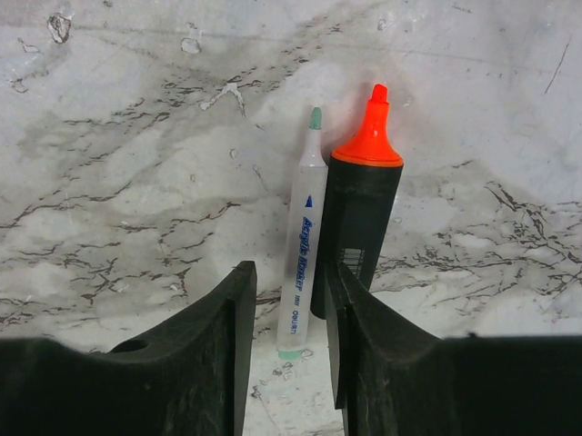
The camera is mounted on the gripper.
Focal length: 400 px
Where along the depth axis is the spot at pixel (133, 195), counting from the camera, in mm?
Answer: Approximately 156 mm
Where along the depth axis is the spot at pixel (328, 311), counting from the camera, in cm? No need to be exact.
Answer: Approximately 14 cm
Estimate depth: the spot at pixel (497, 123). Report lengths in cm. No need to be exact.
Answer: Approximately 15 cm
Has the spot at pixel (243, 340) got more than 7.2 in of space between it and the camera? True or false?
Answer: False
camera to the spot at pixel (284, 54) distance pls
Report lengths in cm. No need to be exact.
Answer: Approximately 14 cm
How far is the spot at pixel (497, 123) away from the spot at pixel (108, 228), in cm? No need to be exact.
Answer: Approximately 16 cm
